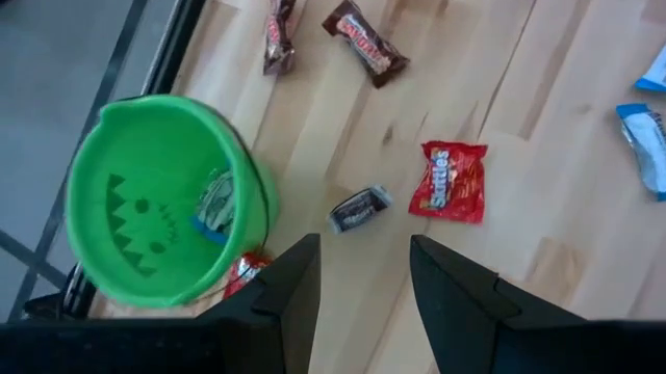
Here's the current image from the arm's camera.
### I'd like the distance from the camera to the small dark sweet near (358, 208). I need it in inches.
13.4 inches

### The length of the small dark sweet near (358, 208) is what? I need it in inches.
2.6 inches

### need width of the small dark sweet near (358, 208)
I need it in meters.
0.031 meters

